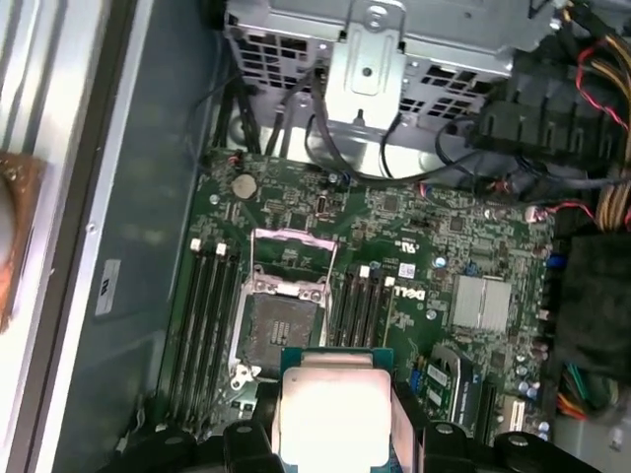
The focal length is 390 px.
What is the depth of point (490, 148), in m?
0.281
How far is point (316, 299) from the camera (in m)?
0.318
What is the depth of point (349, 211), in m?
0.329
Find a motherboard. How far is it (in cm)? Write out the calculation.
Position in the image: (303, 256)
Edges: (176, 287), (536, 341)
Size in the image = sqrt((536 - 176)**2 + (341 - 287)**2) = 364 px
Physical size ~ 30.2 cm
Depth = focal length * physical size / size in the image = 390 * 30.2 / 364 = 32.4 cm
